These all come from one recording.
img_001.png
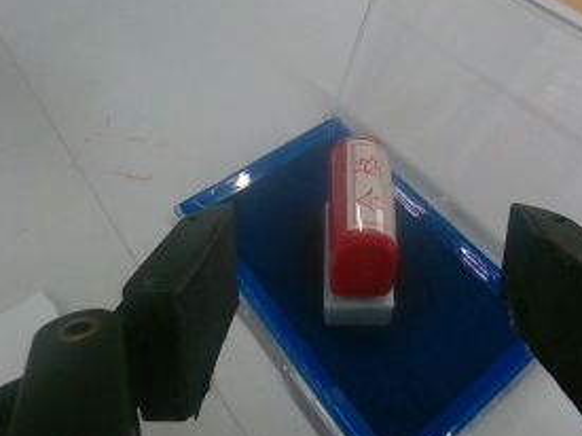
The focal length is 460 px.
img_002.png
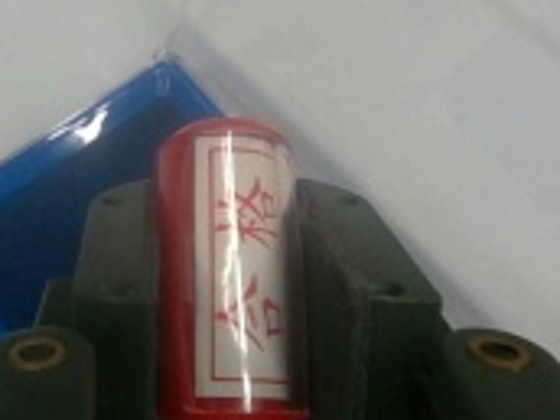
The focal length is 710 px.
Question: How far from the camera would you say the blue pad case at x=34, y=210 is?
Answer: 166 millimetres

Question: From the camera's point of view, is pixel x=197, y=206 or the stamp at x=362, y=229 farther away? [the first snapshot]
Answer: pixel x=197, y=206

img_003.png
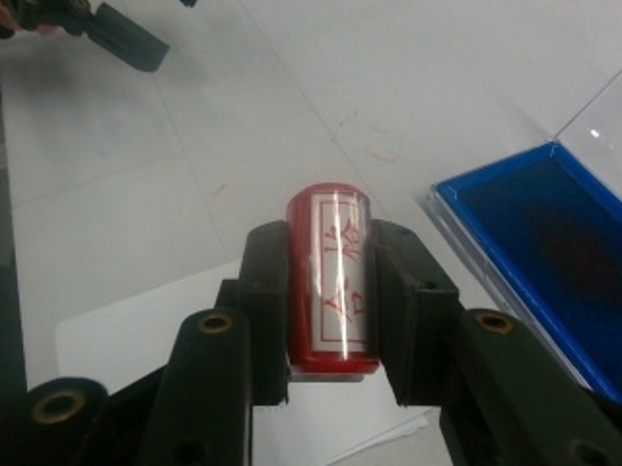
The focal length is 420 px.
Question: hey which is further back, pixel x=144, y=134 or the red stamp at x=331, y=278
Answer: pixel x=144, y=134

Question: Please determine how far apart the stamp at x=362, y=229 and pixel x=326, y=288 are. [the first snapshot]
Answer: 36 millimetres

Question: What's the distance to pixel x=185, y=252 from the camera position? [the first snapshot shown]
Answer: 82 millimetres

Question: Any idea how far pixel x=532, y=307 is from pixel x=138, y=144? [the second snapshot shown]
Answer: 106 millimetres

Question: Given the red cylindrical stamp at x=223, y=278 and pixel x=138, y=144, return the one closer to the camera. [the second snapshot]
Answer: the red cylindrical stamp at x=223, y=278

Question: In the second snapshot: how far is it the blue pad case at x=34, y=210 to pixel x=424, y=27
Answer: 128 millimetres

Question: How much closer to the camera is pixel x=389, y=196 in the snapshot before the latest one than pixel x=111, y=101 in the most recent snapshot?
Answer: 95 millimetres

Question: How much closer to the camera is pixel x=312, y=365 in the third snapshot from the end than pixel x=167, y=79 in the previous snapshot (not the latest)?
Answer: 26 millimetres

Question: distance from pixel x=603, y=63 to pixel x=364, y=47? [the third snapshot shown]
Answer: 176 millimetres

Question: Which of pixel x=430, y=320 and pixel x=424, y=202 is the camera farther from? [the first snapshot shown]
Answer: pixel x=424, y=202

